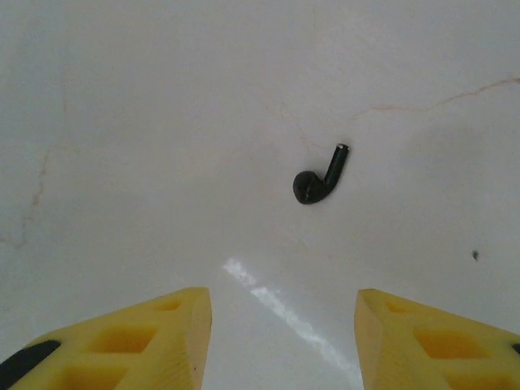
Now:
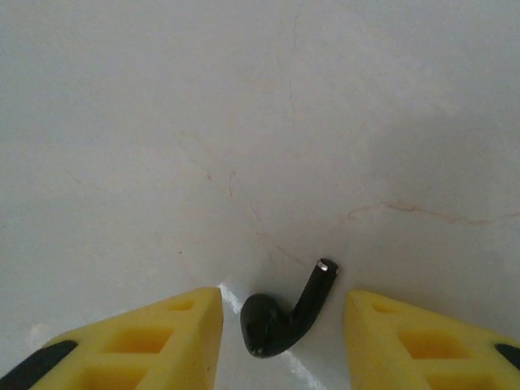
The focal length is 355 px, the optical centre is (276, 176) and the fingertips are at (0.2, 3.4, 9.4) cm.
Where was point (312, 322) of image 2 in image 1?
[336, 182]
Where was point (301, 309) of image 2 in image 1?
[329, 176]
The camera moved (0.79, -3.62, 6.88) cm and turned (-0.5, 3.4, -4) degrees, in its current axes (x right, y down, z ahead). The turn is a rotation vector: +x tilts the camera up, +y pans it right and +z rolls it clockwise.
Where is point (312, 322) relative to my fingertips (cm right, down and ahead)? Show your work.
Match in image 1: (336, 182)
Lens distortion: small
Without the rotation = (336, 182) rotated by (0.5, -3.4, 4) degrees = (314, 182)
Parallax in y = 182 - 322 = -140 px
Pixels from centre = 182 - 176 = 6 px
Depth = (focal length * move down - pixels from centre * move ahead) / parallax = (355 * (-3.62) - 6 * 6.88) / (-140) = (-1285.1 - 41.28) / (-140) = -1326.38 / (-140) = 9.5 cm
Right of the camera = (x - centre x) * depth / focal length = (312 - 276) * 9.5 / 355 = 1.0 cm
Down from the camera = (y - centre y) * depth / focal length = (322 - 176) * 9.5 / 355 = 3.9 cm
Offset = (right, down, depth) - fingertips = (1.0, 3.9, 9.5) - (0.2, 3.4, 9.4) = (0.8, 0.5, 0.1) cm
Would the fingertips close on that exact spot? yes
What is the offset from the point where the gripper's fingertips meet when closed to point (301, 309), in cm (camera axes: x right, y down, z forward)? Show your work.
Match in image 1: (329, 176)
Lens distortion: small
Without the rotation = (329, 176) rotated by (0.5, -3.4, 4) degrees = (308, 176)
Parallax in y = 176 - 309 = -133 px
Pixels from centre = 176 - 176 = 0 px
Depth = (focal length * move down - pixels from centre * move ahead) / parallax = (355 * (-3.62) - 0 * 6.88) / (-133) = (-1285.1 - 0) / (-133) = -1285.1 / (-133) = 9.7 cm
Right of the camera = (x - centre x) * depth / focal length = (301 - 276) * 9.7 / 355 = 0.7 cm
Down from the camera = (y - centre y) * depth / focal length = (309 - 176) * 9.7 / 355 = 3.6 cm
Offset = (right, down, depth) - fingertips = (0.7, 3.6, 9.7) - (0.2, 3.4, 9.4) = (0.5, 0.2, 0.3) cm
Would the fingertips close on that exact spot? yes
